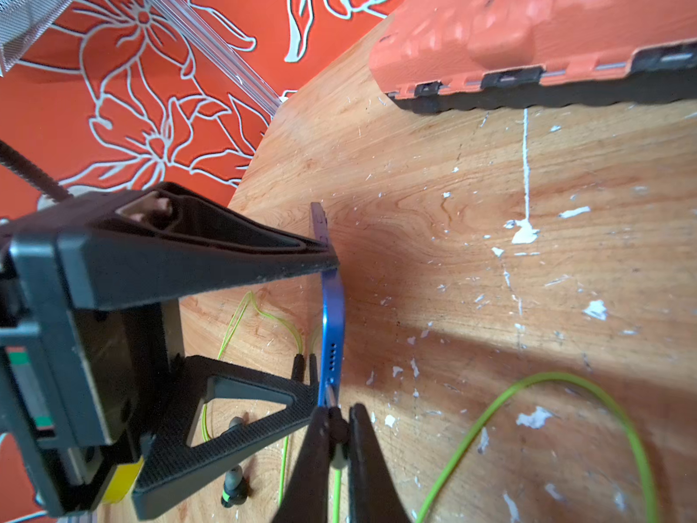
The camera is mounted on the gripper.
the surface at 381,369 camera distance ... 166 millimetres.
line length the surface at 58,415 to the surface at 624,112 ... 248 millimetres.
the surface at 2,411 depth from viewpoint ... 88 millimetres.
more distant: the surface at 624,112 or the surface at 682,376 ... The surface at 624,112.
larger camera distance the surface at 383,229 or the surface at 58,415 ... The surface at 383,229.
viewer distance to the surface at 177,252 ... 88 millimetres.
